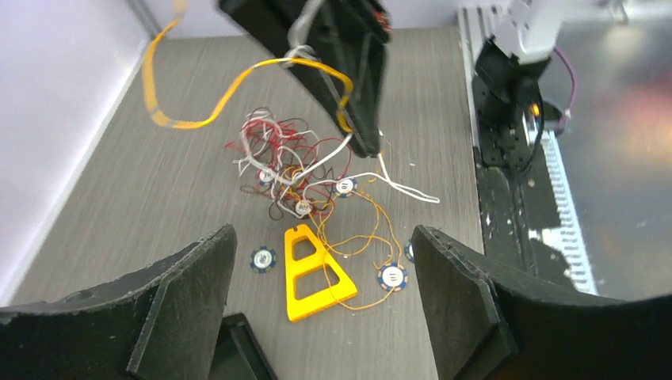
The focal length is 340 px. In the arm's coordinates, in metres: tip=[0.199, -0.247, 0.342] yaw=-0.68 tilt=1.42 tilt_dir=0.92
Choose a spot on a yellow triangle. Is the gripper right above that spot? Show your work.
Yellow triangle: pixel (302, 308)
Where the gripper would land: (377, 341)
Offset right in the image ≈ -0.094 m
Offset up in the image ≈ 0.040 m
Image right, in the arm's axes = (cos(yaw), sin(yaw)) = (cos(-0.68), sin(-0.68)) = (0.778, -0.629)
Image up, in the arm's axes = (-sin(yaw), cos(yaw)) = (0.629, 0.778)
Move = offset right × image right + offset up × image up = -0.094 × (0.778, -0.629) + 0.040 × (0.629, 0.778) = (-0.048, 0.090) m
Target = tip + move = (0.199, -0.247) + (-0.048, 0.090) = (0.151, -0.157) m
Distance to move = √((-0.048)² + 0.090²) = 0.102 m
Lined up (within 0.02 m)? 0.102 ≥ 0.02, so no
